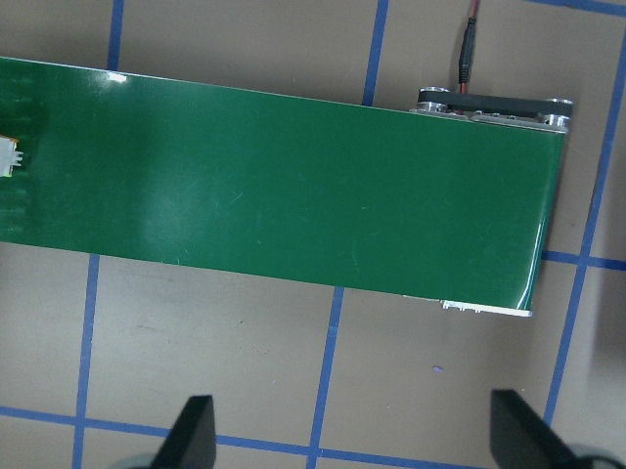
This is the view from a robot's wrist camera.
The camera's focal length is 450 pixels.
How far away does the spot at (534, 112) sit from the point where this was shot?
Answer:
14.6 in
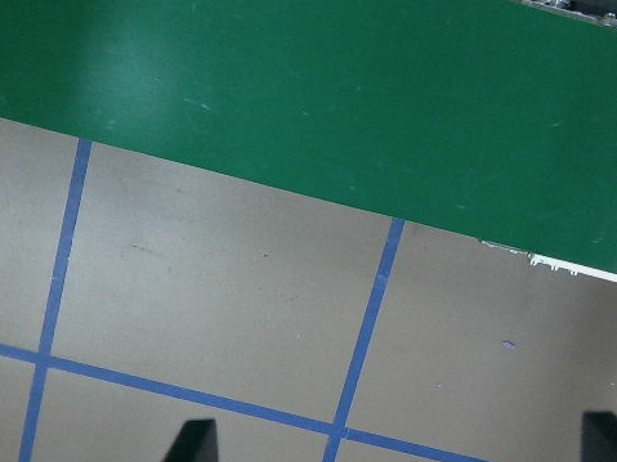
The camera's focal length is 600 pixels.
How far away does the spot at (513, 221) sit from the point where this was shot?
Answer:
14.9 in
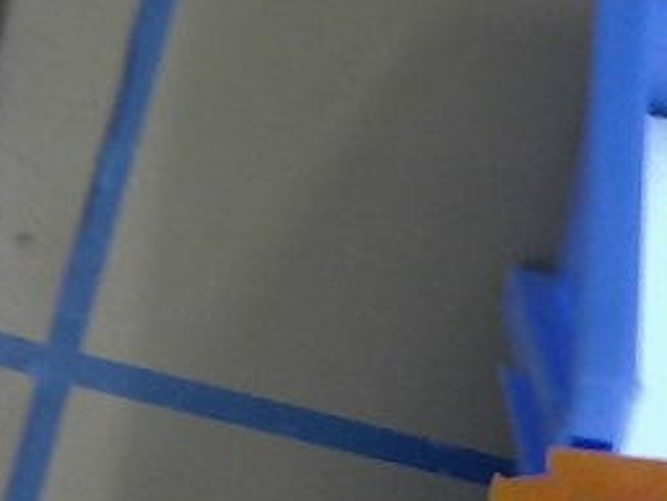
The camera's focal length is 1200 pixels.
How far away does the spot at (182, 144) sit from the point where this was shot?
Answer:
13.6 in
